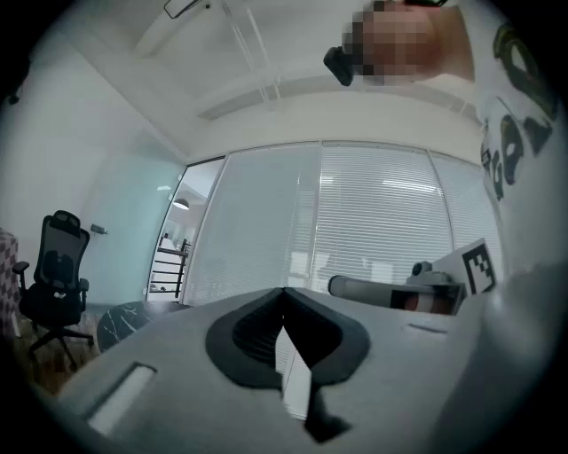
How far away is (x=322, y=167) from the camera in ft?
3.66

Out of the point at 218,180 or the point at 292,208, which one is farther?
the point at 218,180

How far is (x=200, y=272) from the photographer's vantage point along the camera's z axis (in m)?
1.10

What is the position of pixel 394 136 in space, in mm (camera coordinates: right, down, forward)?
(1147, -928, 999)

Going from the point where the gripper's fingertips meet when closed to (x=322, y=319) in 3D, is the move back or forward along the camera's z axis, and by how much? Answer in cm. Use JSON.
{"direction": "back", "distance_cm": 4.6}

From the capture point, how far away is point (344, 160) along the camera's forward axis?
3.542 feet

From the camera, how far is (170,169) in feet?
5.26

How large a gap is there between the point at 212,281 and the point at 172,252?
1.68 metres

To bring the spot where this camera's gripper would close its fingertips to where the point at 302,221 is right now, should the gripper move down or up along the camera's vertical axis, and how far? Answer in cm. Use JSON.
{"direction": "up", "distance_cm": 8.4}

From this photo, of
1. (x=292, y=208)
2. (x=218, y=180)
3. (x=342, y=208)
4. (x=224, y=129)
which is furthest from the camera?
(x=224, y=129)

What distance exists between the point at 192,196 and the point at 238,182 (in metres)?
1.74

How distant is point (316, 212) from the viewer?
99.2 centimetres

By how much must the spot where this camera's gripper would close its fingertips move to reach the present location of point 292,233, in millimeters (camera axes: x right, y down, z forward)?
(56, 9, 879)

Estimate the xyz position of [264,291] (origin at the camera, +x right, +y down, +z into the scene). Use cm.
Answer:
(-1.5, 5.1, 9.6)

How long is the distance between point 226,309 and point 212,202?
1.52 m

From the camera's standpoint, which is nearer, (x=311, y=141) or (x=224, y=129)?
(x=311, y=141)

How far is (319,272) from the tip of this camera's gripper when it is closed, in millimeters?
808

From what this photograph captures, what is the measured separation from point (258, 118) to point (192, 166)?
4.291 ft

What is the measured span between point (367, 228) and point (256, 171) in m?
1.15

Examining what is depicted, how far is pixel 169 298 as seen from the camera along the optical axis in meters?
1.84

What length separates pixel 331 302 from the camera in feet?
0.25

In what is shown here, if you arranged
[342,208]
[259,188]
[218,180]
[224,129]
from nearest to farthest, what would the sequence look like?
[342,208]
[259,188]
[218,180]
[224,129]

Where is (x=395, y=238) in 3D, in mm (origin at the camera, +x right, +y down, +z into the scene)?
(768, 88, 767)

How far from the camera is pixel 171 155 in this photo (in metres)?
1.56

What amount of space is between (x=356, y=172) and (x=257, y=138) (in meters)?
1.21

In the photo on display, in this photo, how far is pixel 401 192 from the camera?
846mm
